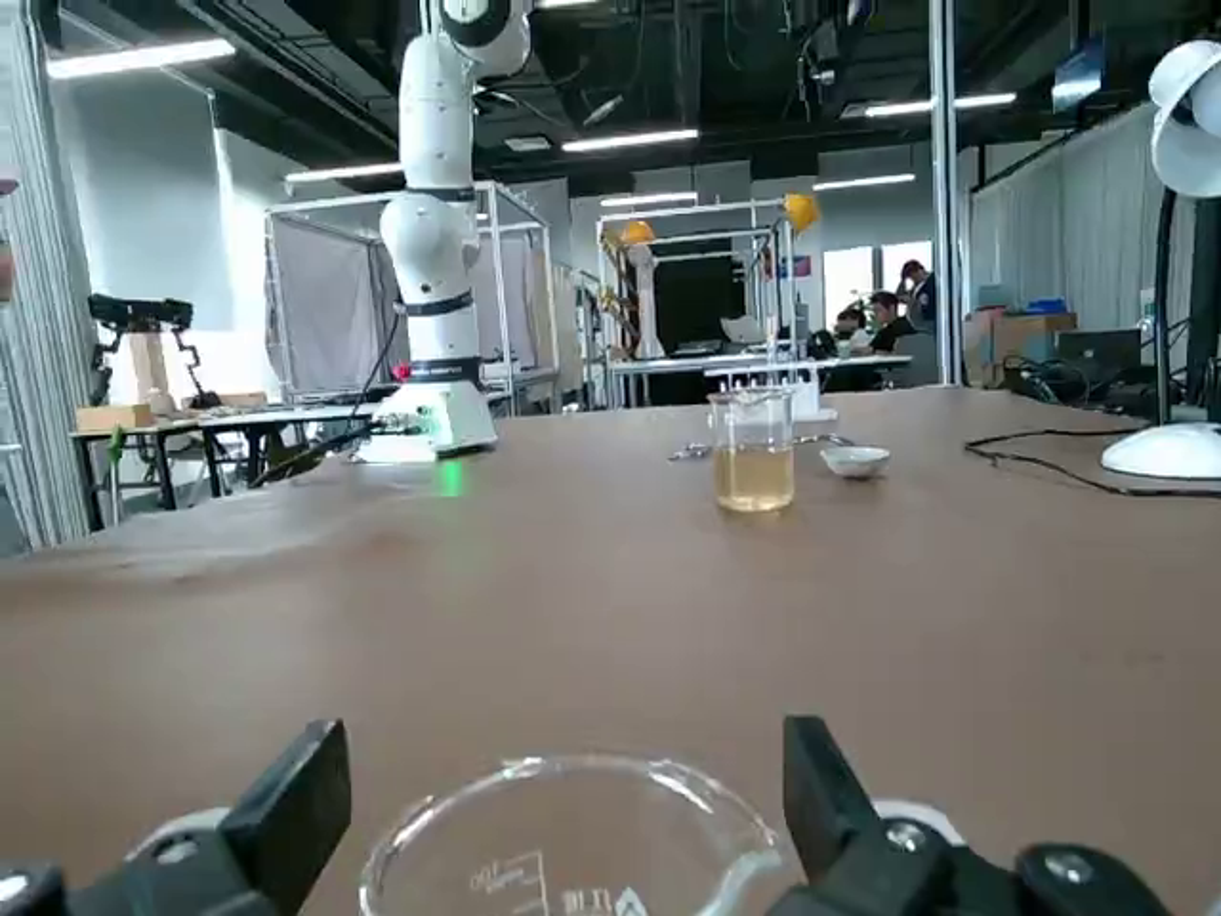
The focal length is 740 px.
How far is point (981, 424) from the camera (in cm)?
106.1
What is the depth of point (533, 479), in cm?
89.8
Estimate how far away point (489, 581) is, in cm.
50.0
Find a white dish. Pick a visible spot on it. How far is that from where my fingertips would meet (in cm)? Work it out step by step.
Where the fingertips would meet: at (572, 720), depth ≈ 15.6 cm
White dish: at (859, 462), depth ≈ 72.7 cm
Ahead = object depth - fingertip depth = 72.7 - 15.6 = 57.1 cm
Right of the fingertips ≈ 25.1 cm
Down from the fingertips ≈ -5.3 cm
Straight-line distance = sqrt(ahead^2 + right^2 + down^2) = sqrt(57.1^2 + 25.1^2 + (-5.3)^2) = 62.6 cm
